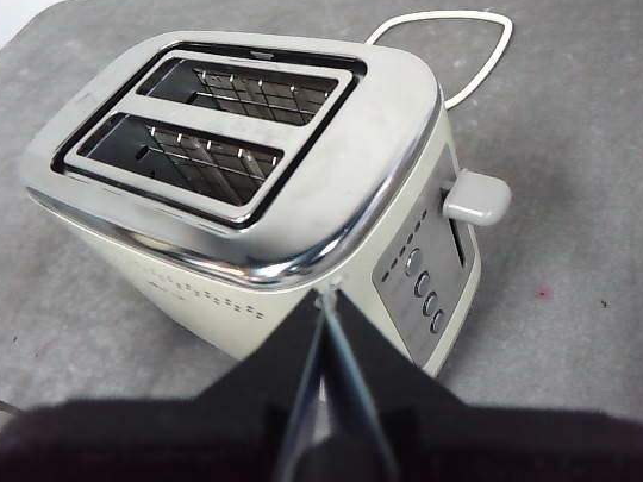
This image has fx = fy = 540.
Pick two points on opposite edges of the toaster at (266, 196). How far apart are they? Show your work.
True size ≈ 27.1 cm
Edges: (23, 177), (500, 216)
Apparent size = √((500 - 23)² + (216 - 177)²) = 479 px
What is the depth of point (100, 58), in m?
0.817
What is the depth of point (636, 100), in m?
0.440
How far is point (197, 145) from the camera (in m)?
0.309
